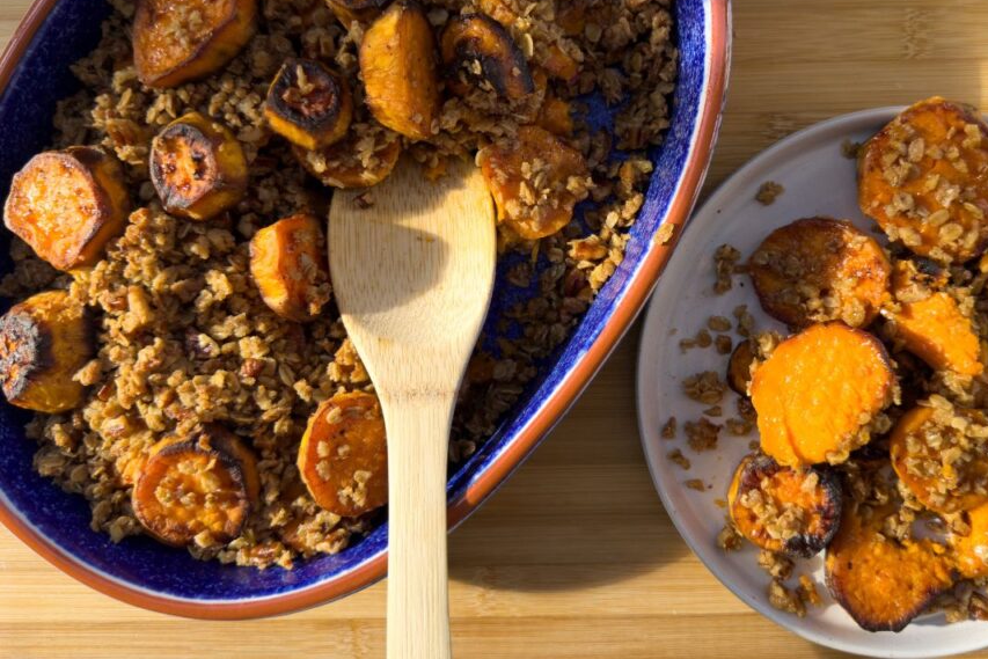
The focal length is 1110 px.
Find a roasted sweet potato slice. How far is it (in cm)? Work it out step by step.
Pixel: (936, 181)
Endpoints: (900, 115), (976, 254)
Size in the image = sqrt((976 - 900)^2 + (254 - 115)^2) = 158 px
True size ≈ 5.6 cm
Distance from the camera = focal length * true size / size in the image = 1110 * 5.6 / 158 = 39.3 cm
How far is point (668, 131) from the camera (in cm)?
38.3
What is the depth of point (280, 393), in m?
0.365
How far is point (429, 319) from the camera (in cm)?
37.6
